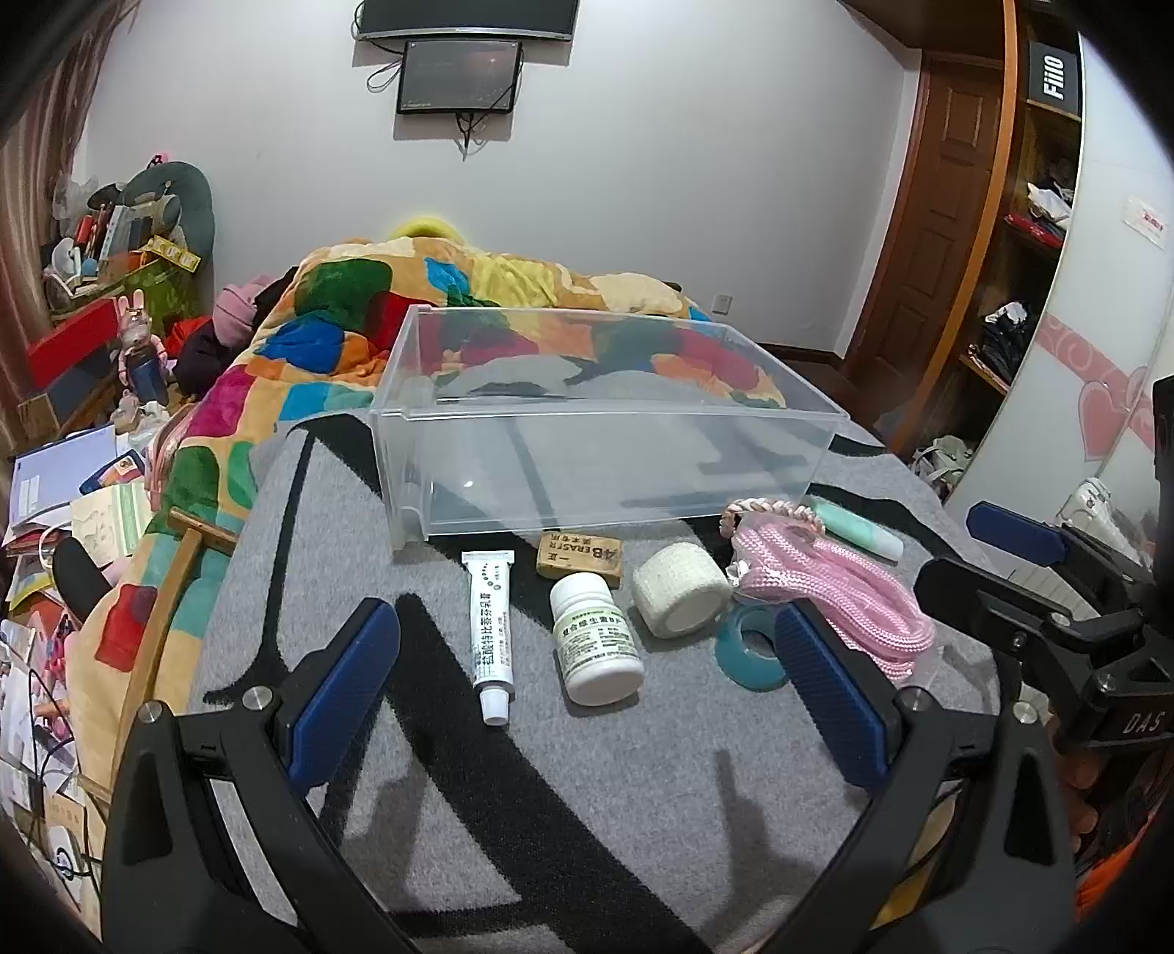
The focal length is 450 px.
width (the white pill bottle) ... 1.1 inches
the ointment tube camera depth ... 6.7 inches
